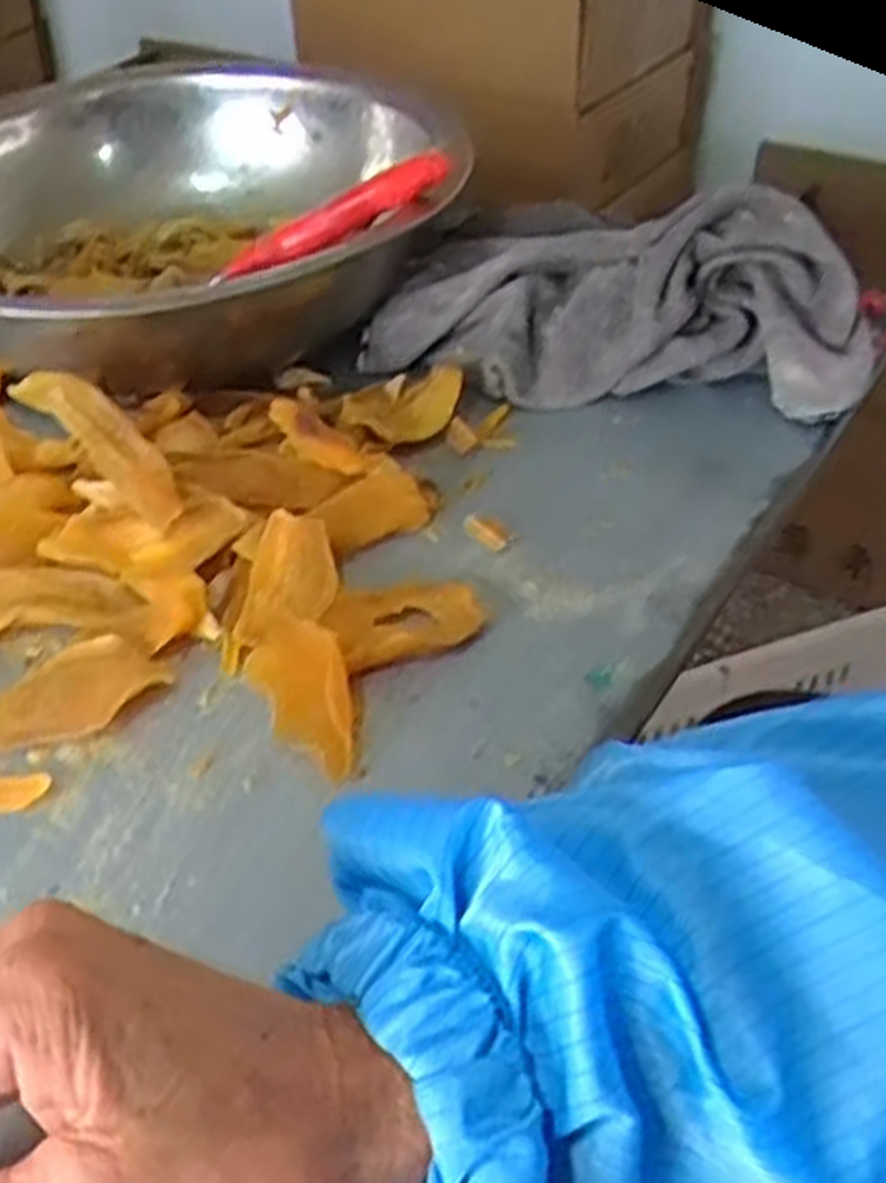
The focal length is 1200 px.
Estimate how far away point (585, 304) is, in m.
0.47
